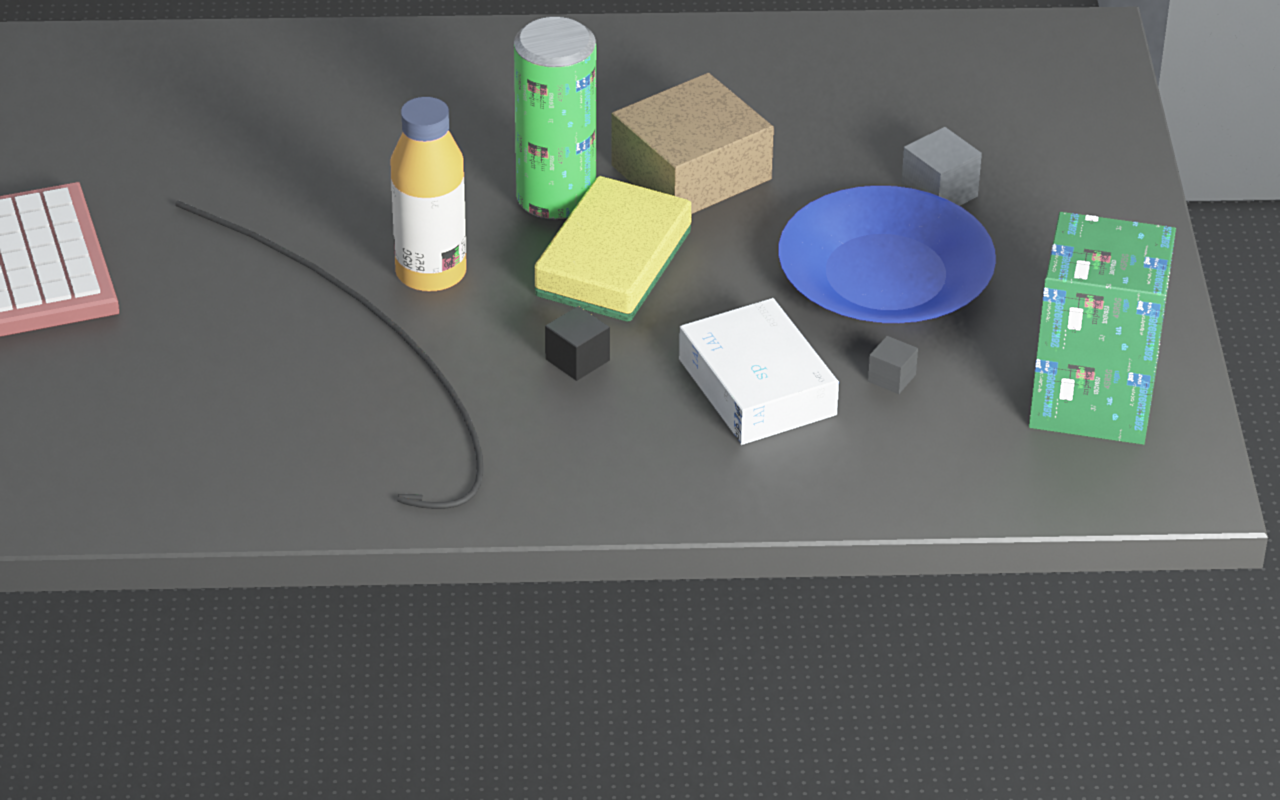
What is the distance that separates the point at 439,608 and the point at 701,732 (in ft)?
0.852

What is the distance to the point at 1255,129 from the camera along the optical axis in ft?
11.087

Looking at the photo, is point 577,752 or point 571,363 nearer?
point 571,363

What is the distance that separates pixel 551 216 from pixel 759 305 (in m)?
0.181

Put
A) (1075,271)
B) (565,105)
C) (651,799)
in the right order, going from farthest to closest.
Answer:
1. (651,799)
2. (565,105)
3. (1075,271)

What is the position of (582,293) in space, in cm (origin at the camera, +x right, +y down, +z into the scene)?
(-3.7, -6.9, 232.2)

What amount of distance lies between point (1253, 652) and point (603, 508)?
96.8 centimetres

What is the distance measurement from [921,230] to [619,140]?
214 mm

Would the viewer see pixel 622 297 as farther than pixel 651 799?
No

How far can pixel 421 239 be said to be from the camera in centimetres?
231.6

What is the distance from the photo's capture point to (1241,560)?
219.2cm

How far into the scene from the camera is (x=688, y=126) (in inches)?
94.66

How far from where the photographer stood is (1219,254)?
3.379m

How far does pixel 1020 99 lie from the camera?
2507mm

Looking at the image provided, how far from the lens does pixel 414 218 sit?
2306 mm

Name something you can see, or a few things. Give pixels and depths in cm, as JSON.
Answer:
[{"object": "block", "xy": [942, 167], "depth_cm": 238.8}, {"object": "sponge", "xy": [613, 248], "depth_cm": 233.8}]

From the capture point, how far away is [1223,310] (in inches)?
130.60

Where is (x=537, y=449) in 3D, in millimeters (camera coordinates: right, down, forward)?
(-64, 31, 2230)
